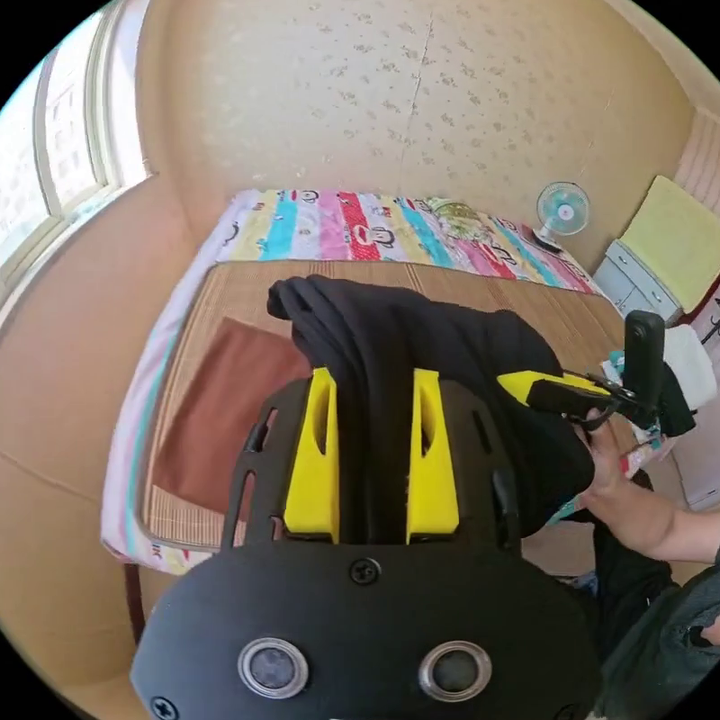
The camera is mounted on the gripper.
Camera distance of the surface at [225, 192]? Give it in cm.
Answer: Around 152.6 cm.
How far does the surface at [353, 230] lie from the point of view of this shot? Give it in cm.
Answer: Around 125.0 cm.
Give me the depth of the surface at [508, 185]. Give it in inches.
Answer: Around 62.2 in.
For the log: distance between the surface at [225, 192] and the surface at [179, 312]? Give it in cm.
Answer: Around 136.7 cm.
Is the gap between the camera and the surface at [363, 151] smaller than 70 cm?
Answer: No.
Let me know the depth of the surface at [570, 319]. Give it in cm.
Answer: Around 106.7 cm.
